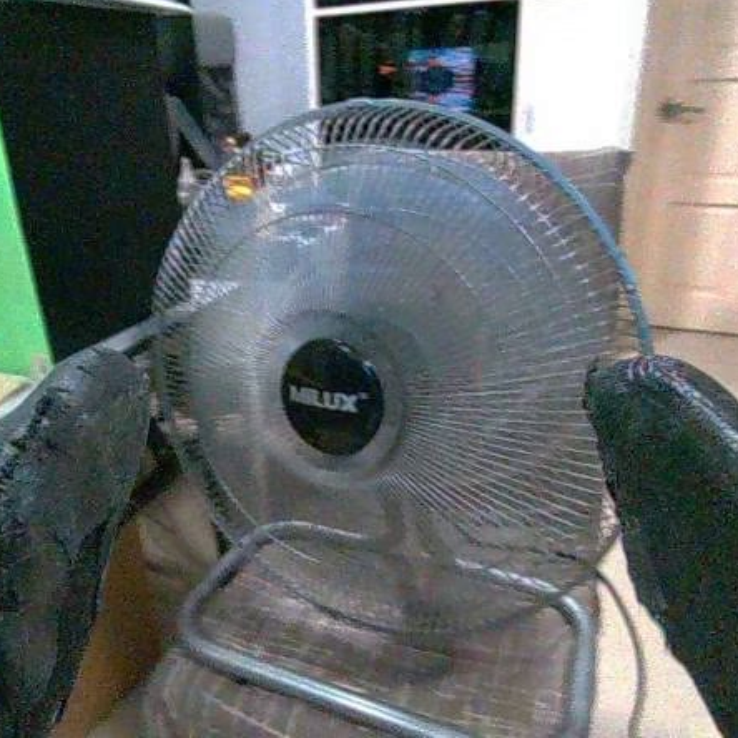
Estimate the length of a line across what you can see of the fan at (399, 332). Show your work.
Physical span: about 42.9 cm
Opposite edges: (376, 101), (431, 634)
Apparent span = sqrt((431 - 376)^2 + (634 - 101)^2) = 536 px
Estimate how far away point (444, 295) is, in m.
0.449
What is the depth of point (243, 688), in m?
0.592
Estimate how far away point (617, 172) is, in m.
0.665
